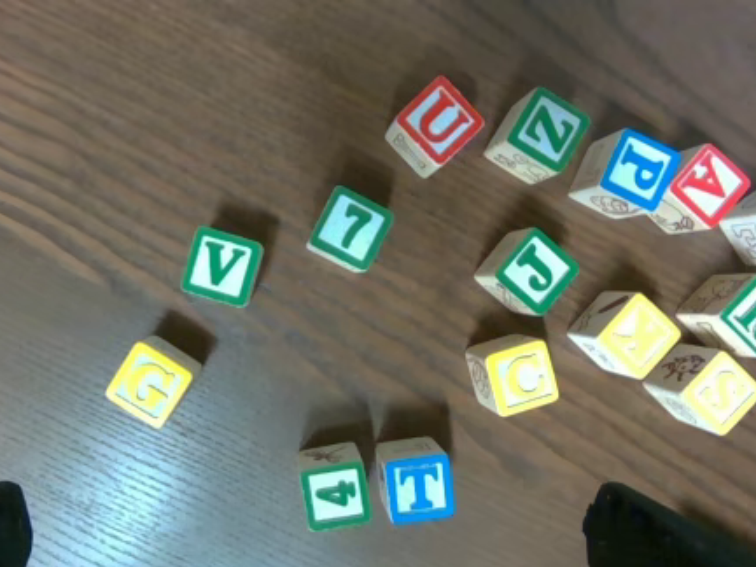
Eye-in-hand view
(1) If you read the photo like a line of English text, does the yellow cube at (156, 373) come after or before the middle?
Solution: before
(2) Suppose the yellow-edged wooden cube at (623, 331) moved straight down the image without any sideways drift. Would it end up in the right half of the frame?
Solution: yes
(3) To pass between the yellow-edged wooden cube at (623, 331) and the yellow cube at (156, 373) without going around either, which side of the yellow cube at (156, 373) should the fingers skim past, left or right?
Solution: right
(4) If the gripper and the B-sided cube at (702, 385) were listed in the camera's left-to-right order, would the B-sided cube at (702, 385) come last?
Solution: yes
